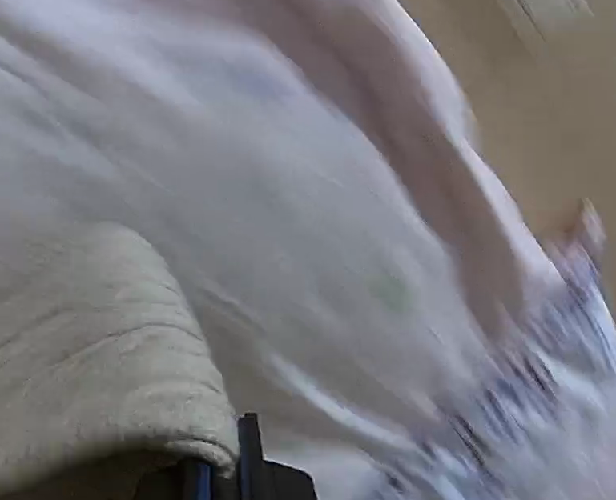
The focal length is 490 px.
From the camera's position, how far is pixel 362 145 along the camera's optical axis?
25.9 cm

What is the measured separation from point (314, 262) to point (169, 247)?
75mm

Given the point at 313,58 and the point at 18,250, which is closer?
the point at 18,250

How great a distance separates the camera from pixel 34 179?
0.651 feet

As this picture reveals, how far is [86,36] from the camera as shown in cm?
20.1

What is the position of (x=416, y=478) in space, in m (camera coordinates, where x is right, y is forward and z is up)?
(0.113, 0.434, -0.217)

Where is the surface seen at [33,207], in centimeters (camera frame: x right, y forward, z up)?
(-12.4, 20.1, 2.3)

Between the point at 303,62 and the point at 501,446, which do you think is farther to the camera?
the point at 501,446

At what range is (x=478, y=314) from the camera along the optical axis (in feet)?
1.19

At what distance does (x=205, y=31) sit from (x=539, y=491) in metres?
0.56

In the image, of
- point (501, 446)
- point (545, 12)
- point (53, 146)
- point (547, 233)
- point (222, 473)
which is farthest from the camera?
point (547, 233)

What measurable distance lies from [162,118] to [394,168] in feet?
0.42

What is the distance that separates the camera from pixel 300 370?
0.28m

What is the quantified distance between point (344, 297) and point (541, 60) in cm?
34.0

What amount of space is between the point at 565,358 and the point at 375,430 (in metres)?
0.25

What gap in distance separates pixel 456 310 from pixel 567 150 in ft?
0.86

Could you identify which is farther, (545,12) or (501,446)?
(501,446)

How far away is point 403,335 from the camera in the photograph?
12.09 inches

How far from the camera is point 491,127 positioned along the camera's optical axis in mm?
447

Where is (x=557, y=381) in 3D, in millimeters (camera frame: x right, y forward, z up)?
(269, 460, -127)

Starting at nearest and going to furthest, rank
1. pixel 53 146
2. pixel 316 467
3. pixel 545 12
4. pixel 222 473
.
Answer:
1. pixel 222 473
2. pixel 53 146
3. pixel 316 467
4. pixel 545 12

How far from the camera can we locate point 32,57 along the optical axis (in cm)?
19.2

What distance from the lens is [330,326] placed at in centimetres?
27.4
